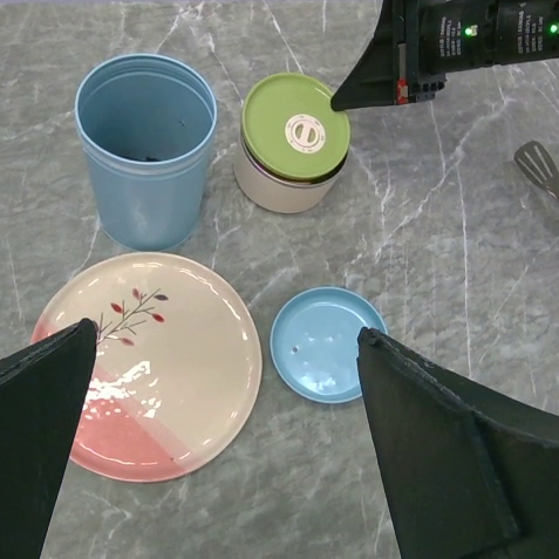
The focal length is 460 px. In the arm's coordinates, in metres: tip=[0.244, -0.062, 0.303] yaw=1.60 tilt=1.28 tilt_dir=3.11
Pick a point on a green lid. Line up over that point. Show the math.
Green lid: pixel (295, 136)
Going straight down, the gripper lands at: (176, 419)
Gap right in the picture ≈ 0.097 m
Gap up in the picture ≈ 0.271 m
Picture right, in the arm's axes = (cos(yaw), sin(yaw)) = (cos(1.60), sin(1.60)) = (-0.029, 1.000)
Picture up, in the arm's axes = (-sin(yaw), cos(yaw)) = (-1.000, -0.029)
Move = gap right × picture right + gap up × picture up = 0.097 × (-0.029, 1.000) + 0.271 × (-1.000, -0.029) = (-0.274, 0.089) m
New position = tip + move = (0.244, -0.062) + (-0.274, 0.089) = (-0.030, 0.027) m
Length of the move = √((-0.274)² + 0.089²) = 0.288 m
Lined up already (within 0.02 m)? 0.288 ≥ 0.02, so no
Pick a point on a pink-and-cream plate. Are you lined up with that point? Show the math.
Pink-and-cream plate: pixel (176, 382)
Going straight down, the gripper lands at: (176, 419)
Gap right in the picture ≈ -0.002 m
Gap up in the picture ≈ 0.032 m
Picture right, in the arm's axes = (cos(yaw), sin(yaw)) = (cos(1.60), sin(1.60)) = (-0.029, 1.000)
Picture up, in the arm's axes = (-sin(yaw), cos(yaw)) = (-1.000, -0.029)
Move = gap right × picture right + gap up × picture up = -0.002 × (-0.029, 1.000) + 0.032 × (-1.000, -0.029) = (-0.032, -0.003) m
New position = tip + move = (0.244, -0.062) + (-0.032, -0.003) = (0.212, -0.065) m
Length of the move = √((-0.032)² + (-0.003)²) = 0.032 m
Lined up (within 0.02 m)? 0.032 ≥ 0.02, so no
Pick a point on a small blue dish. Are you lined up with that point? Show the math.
Small blue dish: pixel (317, 329)
Going straight down, the gripper lands at: (176, 419)
Gap right in the picture ≈ 0.134 m
Gap up in the picture ≈ 0.090 m
Picture right, in the arm's axes = (cos(yaw), sin(yaw)) = (cos(1.60), sin(1.60)) = (-0.029, 1.000)
Picture up, in the arm's axes = (-sin(yaw), cos(yaw)) = (-1.000, -0.029)
Move = gap right × picture right + gap up × picture up = 0.134 × (-0.029, 1.000) + 0.090 × (-1.000, -0.029) = (-0.094, 0.131) m
New position = tip + move = (0.244, -0.062) + (-0.094, 0.131) = (0.150, 0.069) m
Length of the move = √((-0.094)² + 0.131²) = 0.161 m
Lined up (within 0.02 m)? 0.161 ≥ 0.02, so no
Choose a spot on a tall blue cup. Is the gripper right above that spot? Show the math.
Tall blue cup: pixel (144, 107)
Going straight down, the gripper lands at: (176, 419)
Gap right in the picture ≈ -0.051 m
Gap up in the picture ≈ 0.258 m
Picture right, in the arm's axes = (cos(yaw), sin(yaw)) = (cos(1.60), sin(1.60)) = (-0.029, 1.000)
Picture up, in the arm's axes = (-sin(yaw), cos(yaw)) = (-1.000, -0.029)
Move = gap right × picture right + gap up × picture up = -0.051 × (-0.029, 1.000) + 0.258 × (-1.000, -0.029) = (-0.257, -0.058) m
New position = tip + move = (0.244, -0.062) + (-0.257, -0.058) = (-0.013, -0.120) m
Length of the move = √((-0.257)² + (-0.058)²) = 0.263 m
Lined up (within 0.02 m)? 0.263 ≥ 0.02, so no
